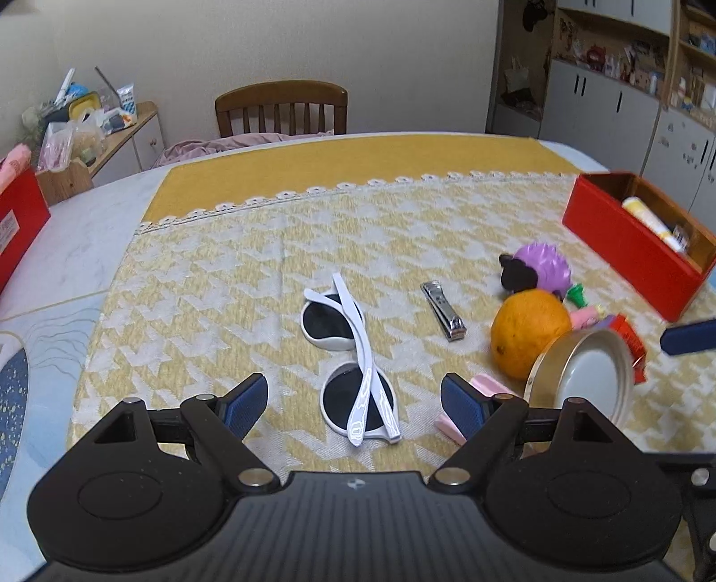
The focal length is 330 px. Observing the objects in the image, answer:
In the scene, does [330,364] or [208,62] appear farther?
[208,62]

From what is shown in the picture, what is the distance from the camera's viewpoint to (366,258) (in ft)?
0.915

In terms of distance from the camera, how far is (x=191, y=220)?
12.97 inches

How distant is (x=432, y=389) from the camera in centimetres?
19.1

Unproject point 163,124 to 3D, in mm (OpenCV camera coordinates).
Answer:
(-659, -600, 901)

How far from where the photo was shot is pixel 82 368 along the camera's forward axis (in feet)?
0.628

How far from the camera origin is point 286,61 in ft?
2.935

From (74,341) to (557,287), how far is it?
38.9 centimetres

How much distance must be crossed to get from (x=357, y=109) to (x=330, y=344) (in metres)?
1.134

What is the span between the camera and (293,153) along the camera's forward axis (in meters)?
0.454

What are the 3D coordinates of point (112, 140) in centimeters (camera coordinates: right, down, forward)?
(-60.4, -39.4, 60.3)

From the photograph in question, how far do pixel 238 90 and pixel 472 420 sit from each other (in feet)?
3.713

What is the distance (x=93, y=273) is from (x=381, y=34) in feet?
3.774

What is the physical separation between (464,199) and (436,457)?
287 millimetres

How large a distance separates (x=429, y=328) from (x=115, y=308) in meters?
0.258

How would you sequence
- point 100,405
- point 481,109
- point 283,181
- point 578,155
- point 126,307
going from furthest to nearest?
1. point 481,109
2. point 578,155
3. point 283,181
4. point 126,307
5. point 100,405

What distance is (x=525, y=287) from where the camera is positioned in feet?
0.705

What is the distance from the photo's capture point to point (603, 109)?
1.499m

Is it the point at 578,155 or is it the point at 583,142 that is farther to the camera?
the point at 583,142

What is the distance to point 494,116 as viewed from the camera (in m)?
2.650

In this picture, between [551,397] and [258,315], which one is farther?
[258,315]

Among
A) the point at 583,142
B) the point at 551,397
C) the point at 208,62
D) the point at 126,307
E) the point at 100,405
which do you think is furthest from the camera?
the point at 583,142

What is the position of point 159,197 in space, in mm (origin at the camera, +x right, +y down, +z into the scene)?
(-262, -136, 379)
